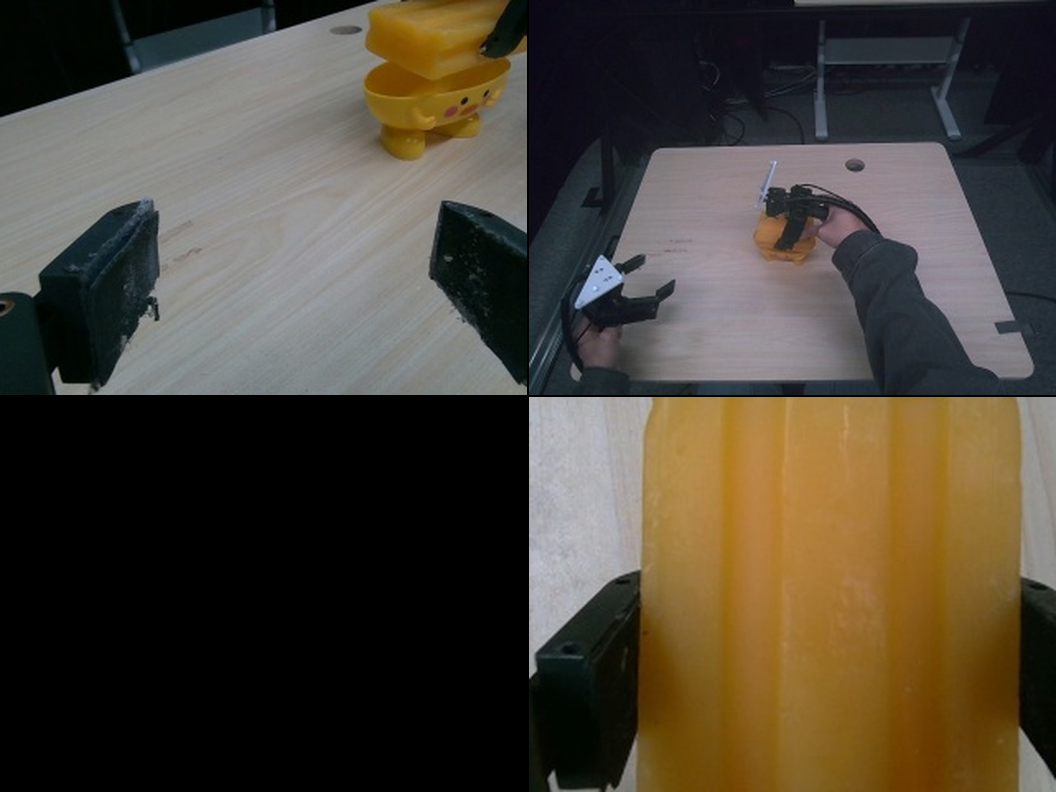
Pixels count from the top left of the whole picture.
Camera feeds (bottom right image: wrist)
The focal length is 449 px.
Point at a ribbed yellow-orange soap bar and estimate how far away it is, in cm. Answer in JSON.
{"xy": [832, 583], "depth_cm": 7.6}
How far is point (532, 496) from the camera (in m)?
0.176
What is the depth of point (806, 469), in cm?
7.7
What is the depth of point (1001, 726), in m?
0.077
